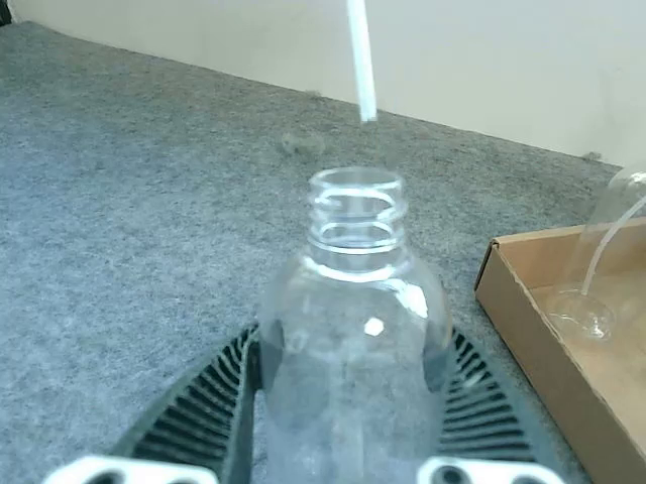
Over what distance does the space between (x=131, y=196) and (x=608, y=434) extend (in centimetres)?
30.9

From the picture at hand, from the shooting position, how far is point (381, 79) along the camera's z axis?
1.430 feet

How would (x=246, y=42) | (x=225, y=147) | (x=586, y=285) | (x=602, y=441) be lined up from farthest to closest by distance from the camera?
(x=246, y=42)
(x=225, y=147)
(x=586, y=285)
(x=602, y=441)

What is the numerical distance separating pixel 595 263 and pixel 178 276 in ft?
0.797

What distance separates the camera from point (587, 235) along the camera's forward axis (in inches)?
9.97

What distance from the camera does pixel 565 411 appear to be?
19.9 cm

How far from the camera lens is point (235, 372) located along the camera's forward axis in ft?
0.352

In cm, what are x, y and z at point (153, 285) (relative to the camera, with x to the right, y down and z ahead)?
(-10.4, 2.5, 26.3)

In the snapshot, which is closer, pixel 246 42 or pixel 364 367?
pixel 364 367

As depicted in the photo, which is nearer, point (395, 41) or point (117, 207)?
point (117, 207)

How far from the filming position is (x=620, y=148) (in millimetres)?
385

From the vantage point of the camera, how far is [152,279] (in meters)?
0.267

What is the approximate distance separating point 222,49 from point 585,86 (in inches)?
13.78

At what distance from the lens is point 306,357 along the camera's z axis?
10.8cm

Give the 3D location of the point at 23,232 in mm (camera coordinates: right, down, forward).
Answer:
(-198, -6, 291)

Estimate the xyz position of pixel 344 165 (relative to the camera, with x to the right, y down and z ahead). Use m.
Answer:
(0.008, -0.063, 0.371)

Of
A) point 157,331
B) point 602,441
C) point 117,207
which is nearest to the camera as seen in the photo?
point 602,441

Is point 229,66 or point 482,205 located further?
point 229,66

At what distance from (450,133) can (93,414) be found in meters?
0.354

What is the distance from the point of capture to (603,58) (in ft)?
1.154

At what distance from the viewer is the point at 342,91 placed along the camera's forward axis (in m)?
0.459

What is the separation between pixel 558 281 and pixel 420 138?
192mm

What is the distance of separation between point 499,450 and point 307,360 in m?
0.045
